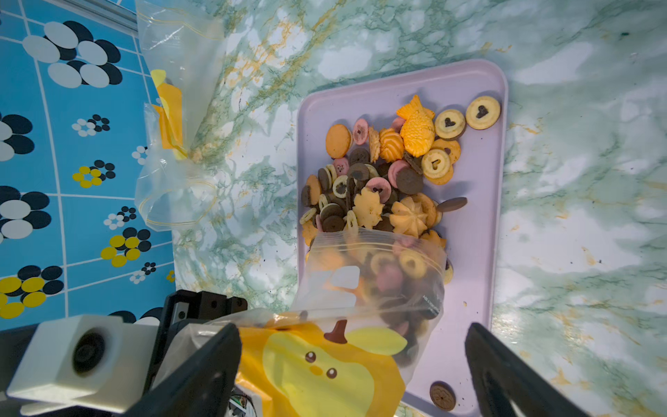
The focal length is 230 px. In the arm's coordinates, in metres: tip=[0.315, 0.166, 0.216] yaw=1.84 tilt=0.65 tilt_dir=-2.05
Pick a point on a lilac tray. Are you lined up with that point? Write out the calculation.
Lilac tray: pixel (479, 231)
Where the gripper would land if lowered straight down: (414, 264)
Gap right in the image ≈ 0.048 m
Gap up in the image ≈ 0.019 m
Image right, in the arm's axes = (cos(yaw), sin(yaw)) = (cos(1.84), sin(1.84)) = (-0.266, 0.964)
Image up, in the arm's axes = (-sin(yaw), cos(yaw)) = (-0.964, -0.266)
Move = gap right * image right + gap up * image up = 0.048 * (-0.266, 0.964) + 0.019 * (-0.964, -0.266) = (-0.031, 0.041) m
New position = tip + move = (0.315, 0.166) + (-0.031, 0.041) = (0.284, 0.207) m
Distance to move = sqrt((-0.031)^2 + 0.041^2) = 0.051 m
Lined up (within 0.02 m)? 0.051 >= 0.02, so no
